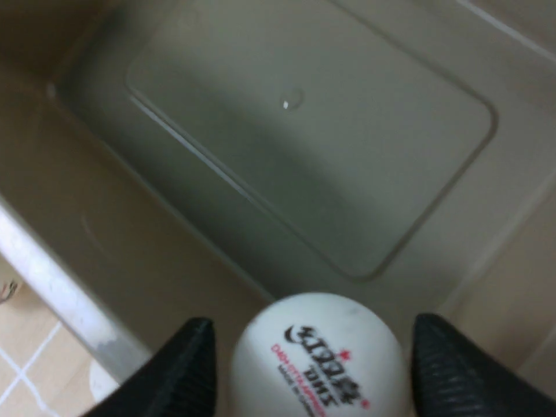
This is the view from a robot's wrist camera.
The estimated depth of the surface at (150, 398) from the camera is 8.3 centimeters.
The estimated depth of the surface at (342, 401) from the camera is 9.5 centimeters.
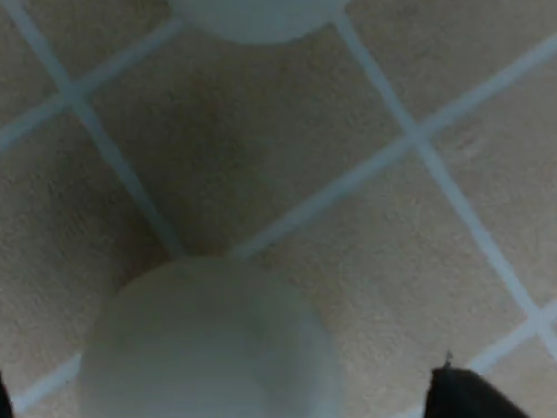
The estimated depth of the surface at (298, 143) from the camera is 17.7 centimeters.
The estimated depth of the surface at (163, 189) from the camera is 17.2 centimeters.
